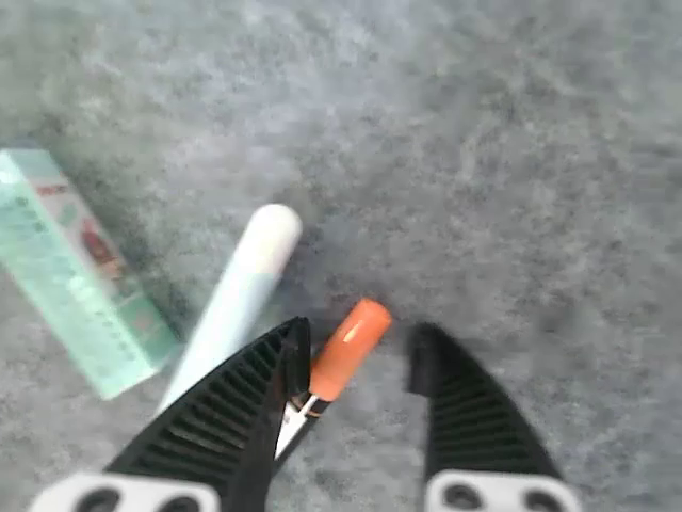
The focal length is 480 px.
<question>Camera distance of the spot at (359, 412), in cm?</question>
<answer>12.5 centimeters</answer>
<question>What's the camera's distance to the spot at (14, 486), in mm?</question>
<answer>140 millimeters</answer>
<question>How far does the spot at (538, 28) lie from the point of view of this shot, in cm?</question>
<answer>10.5 centimeters</answer>
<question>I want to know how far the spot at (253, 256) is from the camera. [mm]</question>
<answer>110 millimeters</answer>
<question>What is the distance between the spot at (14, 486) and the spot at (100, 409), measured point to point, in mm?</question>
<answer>41 millimeters</answer>
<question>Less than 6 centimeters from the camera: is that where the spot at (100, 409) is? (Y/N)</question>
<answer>N</answer>
